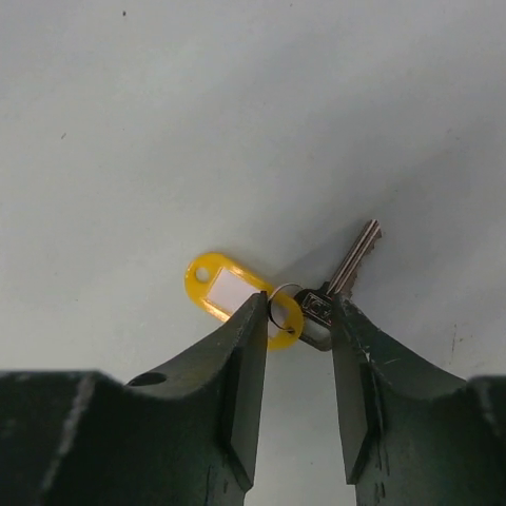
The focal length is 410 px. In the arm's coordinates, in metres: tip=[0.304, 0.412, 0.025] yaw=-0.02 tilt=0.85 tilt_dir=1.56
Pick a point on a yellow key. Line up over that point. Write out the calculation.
Yellow key: at (236, 292)
Spot straight below the gripper: (298, 301)
Error right in the picture ≈ -0.023 m
Error up in the picture ≈ 0.004 m
Picture right, in the arm's axes = (cos(yaw), sin(yaw)) = (cos(-0.02), sin(-0.02)) = (1.000, -0.020)
Picture up, in the arm's axes = (-sin(yaw), cos(yaw)) = (0.020, 1.000)
Move = error right × picture right + error up × picture up = -0.023 × (1.000, -0.020) + 0.004 × (0.020, 1.000) = (-0.023, 0.004) m
Target = tip + move = (0.304, 0.412) + (-0.023, 0.004) = (0.281, 0.416) m
Distance to move = √((-0.023)² + 0.004²) = 0.023 m
Lined up to begin with (within 0.02 m)? 0.023 ≥ 0.02, so no
